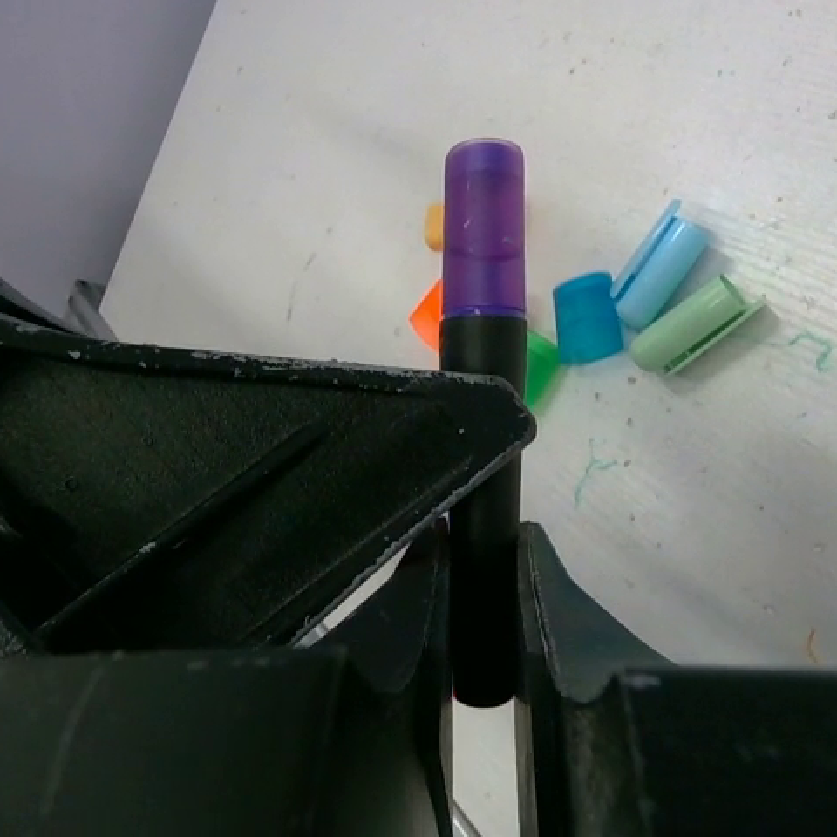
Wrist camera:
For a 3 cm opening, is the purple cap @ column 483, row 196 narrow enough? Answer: Yes.
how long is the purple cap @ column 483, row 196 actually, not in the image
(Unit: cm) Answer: 3.2 cm.
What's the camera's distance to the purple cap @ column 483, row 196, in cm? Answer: 12.2 cm.
